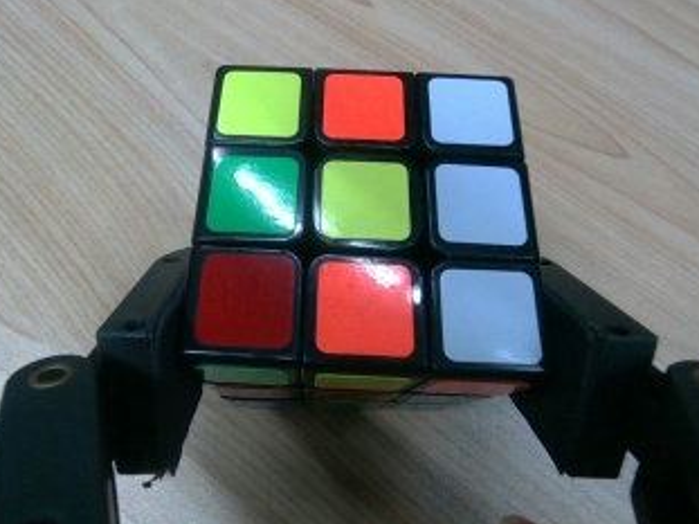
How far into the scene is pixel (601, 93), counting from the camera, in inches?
6.6 in
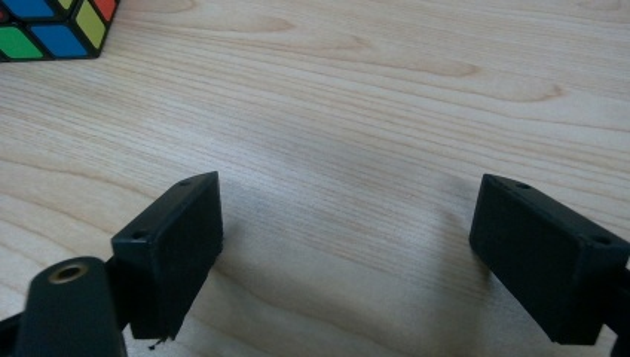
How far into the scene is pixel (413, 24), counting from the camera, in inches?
5.8 in
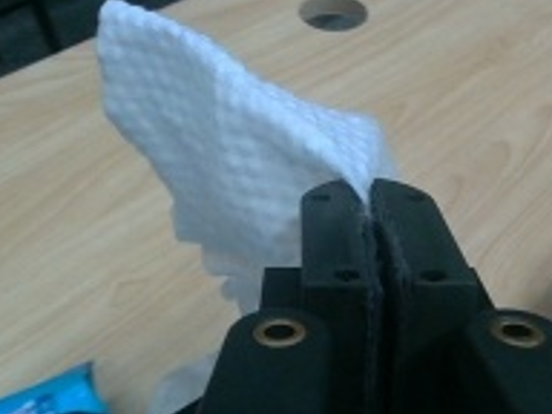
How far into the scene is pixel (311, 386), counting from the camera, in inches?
2.5 in
